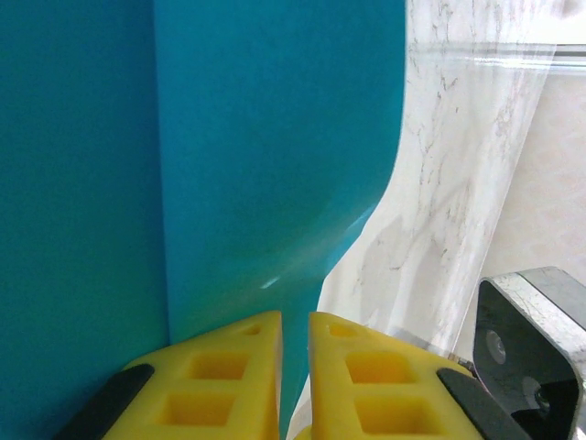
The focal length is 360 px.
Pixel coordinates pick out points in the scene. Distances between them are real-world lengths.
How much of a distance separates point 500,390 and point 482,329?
0.75 inches

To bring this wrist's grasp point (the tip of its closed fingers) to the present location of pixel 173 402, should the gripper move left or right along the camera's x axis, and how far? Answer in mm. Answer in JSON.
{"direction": "left", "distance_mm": 20}

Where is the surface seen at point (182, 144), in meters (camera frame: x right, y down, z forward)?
(-0.018, -0.012, 0.060)

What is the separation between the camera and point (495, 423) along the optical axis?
50mm

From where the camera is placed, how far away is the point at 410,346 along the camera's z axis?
72 mm

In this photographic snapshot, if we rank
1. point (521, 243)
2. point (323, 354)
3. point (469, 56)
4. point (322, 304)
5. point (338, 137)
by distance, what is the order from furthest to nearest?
point (521, 243)
point (469, 56)
point (322, 304)
point (338, 137)
point (323, 354)

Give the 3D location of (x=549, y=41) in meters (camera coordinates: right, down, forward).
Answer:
(0.360, -0.246, 0.495)

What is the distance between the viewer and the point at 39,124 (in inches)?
1.71

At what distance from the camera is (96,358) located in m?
0.058

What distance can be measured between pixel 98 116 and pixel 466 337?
75.3 cm

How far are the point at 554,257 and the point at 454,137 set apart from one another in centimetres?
55.5

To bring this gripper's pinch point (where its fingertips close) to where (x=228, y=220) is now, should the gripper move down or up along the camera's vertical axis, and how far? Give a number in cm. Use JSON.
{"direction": "up", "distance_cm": 2.9}

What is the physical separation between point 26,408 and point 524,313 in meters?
0.107

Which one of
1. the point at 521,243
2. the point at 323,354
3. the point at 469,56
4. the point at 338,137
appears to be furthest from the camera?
the point at 521,243

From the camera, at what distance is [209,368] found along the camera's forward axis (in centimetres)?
7.1

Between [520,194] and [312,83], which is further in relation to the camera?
[520,194]

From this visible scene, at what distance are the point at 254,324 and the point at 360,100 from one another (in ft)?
0.223

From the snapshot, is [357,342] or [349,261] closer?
[357,342]

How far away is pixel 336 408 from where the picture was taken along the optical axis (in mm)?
53

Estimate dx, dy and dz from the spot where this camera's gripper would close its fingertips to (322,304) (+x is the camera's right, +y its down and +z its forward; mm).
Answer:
(10, 1, 30)

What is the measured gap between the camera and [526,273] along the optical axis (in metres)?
0.106

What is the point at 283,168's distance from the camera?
8.3 cm

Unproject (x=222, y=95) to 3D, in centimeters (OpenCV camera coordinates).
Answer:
(-1.2, -2.2, 6.4)

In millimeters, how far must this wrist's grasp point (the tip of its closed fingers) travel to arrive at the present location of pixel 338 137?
53

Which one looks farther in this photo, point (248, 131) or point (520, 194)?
point (520, 194)

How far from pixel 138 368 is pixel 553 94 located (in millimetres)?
822

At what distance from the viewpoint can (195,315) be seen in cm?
7.3
